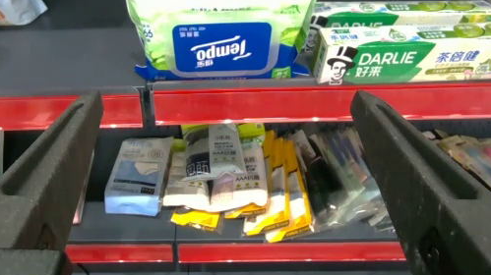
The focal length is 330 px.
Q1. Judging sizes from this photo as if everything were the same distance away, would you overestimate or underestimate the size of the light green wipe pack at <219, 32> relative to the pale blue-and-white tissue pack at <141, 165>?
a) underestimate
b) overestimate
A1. b

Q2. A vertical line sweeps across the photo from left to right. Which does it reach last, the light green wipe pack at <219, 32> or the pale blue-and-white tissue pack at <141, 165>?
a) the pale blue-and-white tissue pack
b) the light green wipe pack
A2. b

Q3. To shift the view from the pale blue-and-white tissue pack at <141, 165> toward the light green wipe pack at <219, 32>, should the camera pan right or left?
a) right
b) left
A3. a

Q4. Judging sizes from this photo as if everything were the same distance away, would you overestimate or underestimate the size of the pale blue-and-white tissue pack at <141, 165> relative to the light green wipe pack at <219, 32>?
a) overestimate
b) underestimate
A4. b

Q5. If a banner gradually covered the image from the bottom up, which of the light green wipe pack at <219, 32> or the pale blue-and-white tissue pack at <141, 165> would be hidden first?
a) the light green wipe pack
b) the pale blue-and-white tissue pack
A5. b

